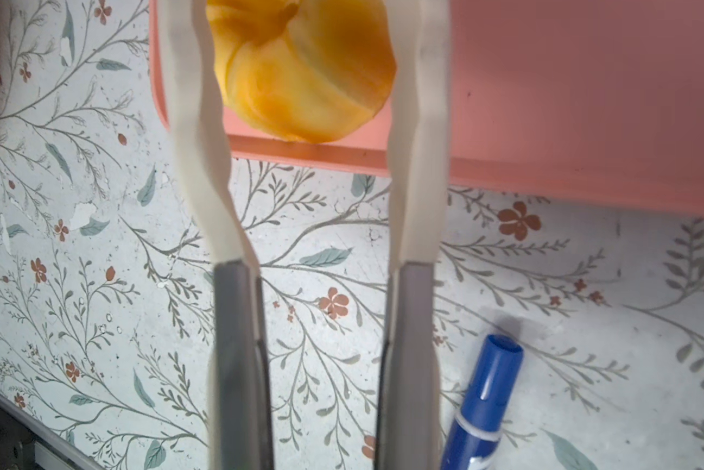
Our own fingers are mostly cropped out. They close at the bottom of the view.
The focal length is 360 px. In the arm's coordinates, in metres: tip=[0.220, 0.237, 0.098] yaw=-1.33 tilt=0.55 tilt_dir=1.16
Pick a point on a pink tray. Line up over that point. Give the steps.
Pink tray: at (651, 57)
Where the gripper would land: (400, 339)
Error right in the picture ≈ 0.080 m
Error up in the picture ≈ 0.104 m
Picture right, in the arm's axes = (cos(yaw), sin(yaw)) = (cos(-1.33), sin(-1.33)) = (0.238, -0.971)
Picture up, in the arm's axes = (-sin(yaw), cos(yaw)) = (0.971, 0.238)
Move = error right × picture right + error up × picture up = 0.080 × (0.238, -0.971) + 0.104 × (0.971, 0.238) = (0.120, -0.053) m
Goal = tip + move = (0.220, 0.237) + (0.120, -0.053) = (0.340, 0.184) m
Distance to move = √(0.120² + (-0.053)²) = 0.131 m
Lined up already (within 0.02 m)? 0.131 ≥ 0.02, so no
